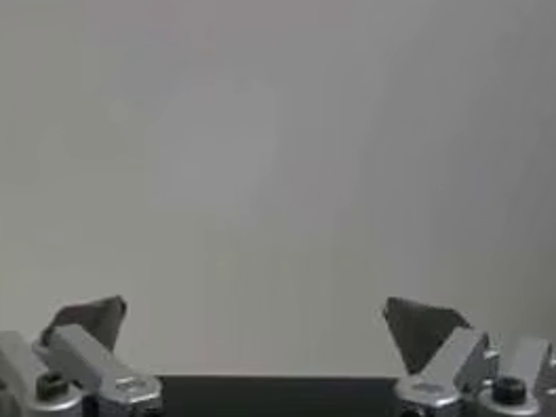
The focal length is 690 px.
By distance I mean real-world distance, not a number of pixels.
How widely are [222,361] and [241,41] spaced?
28.7 centimetres

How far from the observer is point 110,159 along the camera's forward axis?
0.60m

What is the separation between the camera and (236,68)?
593 millimetres

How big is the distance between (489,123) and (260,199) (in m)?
0.21

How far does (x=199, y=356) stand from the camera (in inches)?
25.02

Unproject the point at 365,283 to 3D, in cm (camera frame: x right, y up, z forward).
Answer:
(7.7, -6.5, 63.2)

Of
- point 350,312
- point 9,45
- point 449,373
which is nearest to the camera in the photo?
point 449,373

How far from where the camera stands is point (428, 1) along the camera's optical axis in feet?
1.94

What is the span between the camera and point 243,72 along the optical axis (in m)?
0.59

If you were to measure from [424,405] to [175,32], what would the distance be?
0.49m

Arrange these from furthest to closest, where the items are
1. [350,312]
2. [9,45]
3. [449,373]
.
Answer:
1. [350,312]
2. [9,45]
3. [449,373]

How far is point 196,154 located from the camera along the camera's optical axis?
1.983 ft

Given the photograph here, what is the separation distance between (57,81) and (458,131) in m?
0.35

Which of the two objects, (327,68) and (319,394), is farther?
(327,68)

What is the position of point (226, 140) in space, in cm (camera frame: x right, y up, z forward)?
(-4.6, 6.1, 60.3)

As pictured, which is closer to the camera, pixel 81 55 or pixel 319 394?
pixel 319 394

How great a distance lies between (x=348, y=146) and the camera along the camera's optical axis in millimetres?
610

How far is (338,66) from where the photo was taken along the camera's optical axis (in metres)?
0.60

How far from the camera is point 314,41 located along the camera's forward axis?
0.59 m

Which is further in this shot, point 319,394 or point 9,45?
point 9,45

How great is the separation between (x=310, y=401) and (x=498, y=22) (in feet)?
1.68

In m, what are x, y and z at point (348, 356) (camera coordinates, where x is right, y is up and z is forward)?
(0.062, -0.132, 0.643)

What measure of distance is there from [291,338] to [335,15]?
0.947ft
